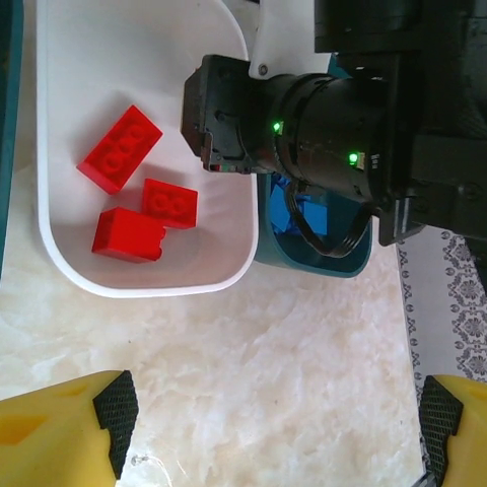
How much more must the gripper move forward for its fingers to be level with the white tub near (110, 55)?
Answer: 288 mm
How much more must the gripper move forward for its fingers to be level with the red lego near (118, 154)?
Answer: 227 mm
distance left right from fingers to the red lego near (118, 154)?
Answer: left 120 mm
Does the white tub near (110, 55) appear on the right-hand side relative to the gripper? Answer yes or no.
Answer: no
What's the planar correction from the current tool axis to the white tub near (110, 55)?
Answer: left 138 mm, then up 71 mm
